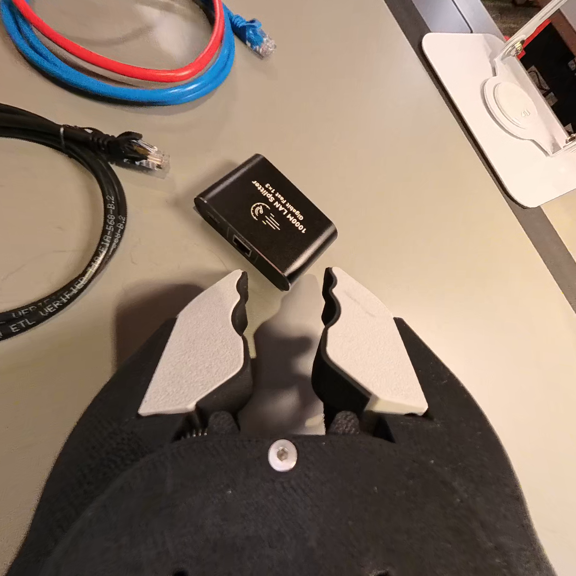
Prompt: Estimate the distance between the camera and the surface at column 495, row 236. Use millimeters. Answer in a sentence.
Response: The picture puts the surface at column 495, row 236 at a depth of 227 mm.

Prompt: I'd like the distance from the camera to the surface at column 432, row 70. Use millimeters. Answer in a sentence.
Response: From where the picture was taken, the surface at column 432, row 70 is about 265 mm away.

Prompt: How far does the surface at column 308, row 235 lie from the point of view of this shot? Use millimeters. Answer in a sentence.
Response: The surface at column 308, row 235 lies at roughly 147 mm from the camera.

